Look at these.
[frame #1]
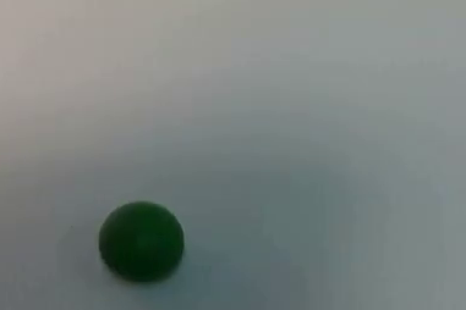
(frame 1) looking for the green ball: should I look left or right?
left
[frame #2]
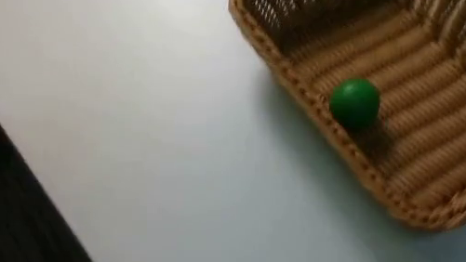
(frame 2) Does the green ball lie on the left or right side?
right
